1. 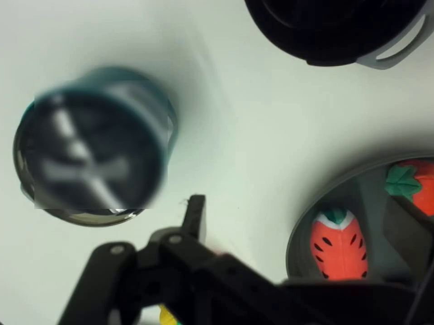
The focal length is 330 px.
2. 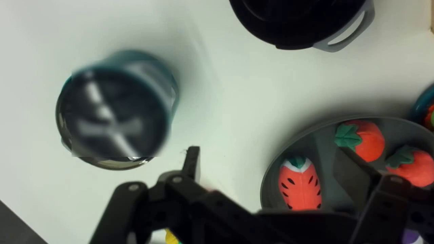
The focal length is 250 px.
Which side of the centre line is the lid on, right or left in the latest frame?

Left

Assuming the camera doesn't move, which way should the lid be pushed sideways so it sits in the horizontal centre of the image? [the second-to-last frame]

Right

